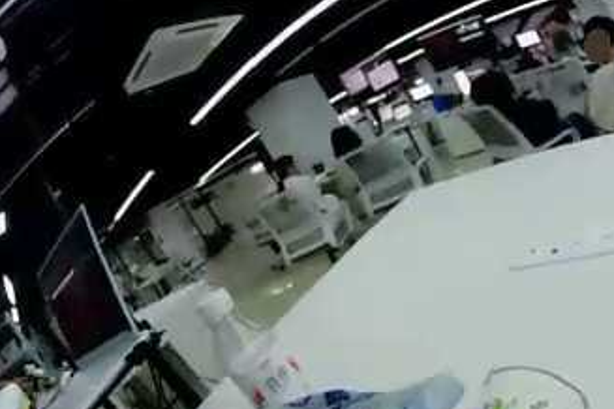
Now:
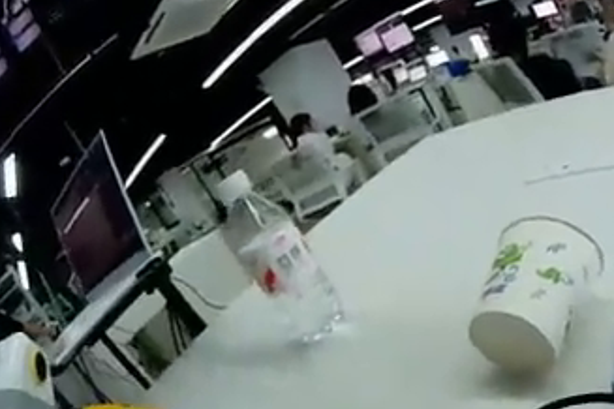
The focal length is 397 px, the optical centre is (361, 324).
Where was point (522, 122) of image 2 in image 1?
[506, 183]
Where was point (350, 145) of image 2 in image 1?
[337, 186]
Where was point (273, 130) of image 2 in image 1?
[260, 165]
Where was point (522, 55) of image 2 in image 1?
[506, 98]
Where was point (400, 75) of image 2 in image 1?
[386, 114]
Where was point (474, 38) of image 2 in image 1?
[458, 74]
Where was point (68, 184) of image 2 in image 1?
[52, 254]
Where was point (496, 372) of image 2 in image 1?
out of view
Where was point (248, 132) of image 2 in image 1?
[236, 167]
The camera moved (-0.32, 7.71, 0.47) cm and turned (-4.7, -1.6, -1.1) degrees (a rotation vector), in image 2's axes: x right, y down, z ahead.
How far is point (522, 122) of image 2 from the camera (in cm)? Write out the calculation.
Same point in image 1: (506, 183)
Lens distortion: too large to triangulate
Depth ≈ 74.6 cm
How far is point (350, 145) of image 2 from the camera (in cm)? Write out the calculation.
Same point in image 1: (337, 186)
Lens distortion: too large to triangulate
Depth ≈ 343.5 cm
